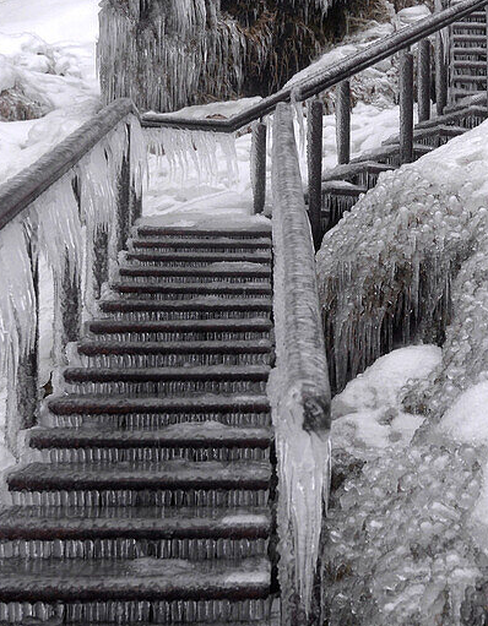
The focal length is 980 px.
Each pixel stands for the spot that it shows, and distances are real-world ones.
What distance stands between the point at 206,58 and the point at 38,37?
2423 millimetres

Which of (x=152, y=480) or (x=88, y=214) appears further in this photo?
(x=88, y=214)

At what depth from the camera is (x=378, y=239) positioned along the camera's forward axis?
3936mm

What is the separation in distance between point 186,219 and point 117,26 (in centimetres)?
578

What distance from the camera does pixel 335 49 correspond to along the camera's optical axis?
10.7 metres

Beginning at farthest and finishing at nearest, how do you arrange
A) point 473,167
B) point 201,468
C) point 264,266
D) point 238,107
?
1. point 238,107
2. point 264,266
3. point 473,167
4. point 201,468

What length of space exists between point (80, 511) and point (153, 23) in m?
8.34

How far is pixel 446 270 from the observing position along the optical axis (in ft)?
11.9

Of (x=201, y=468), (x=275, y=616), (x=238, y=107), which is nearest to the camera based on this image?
(x=275, y=616)

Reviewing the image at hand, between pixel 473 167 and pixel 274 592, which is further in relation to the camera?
pixel 473 167

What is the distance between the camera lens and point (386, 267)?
12.5 ft

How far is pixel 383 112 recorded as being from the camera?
9.63 m

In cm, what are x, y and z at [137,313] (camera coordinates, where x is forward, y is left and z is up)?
(438, 48, 0)

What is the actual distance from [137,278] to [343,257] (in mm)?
1115

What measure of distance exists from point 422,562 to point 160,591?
722 mm

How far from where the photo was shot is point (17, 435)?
11.3 feet

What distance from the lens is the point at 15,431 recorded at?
3.60 metres

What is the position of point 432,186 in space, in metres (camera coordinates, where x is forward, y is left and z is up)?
(3.99, -0.76, 0.51)

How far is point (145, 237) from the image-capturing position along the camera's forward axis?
210 inches

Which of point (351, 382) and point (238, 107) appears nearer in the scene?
point (351, 382)

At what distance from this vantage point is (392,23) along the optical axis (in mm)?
10906

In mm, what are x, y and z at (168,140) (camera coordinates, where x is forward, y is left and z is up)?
(5821, 451, 1031)

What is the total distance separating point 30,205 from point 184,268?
4.78 ft
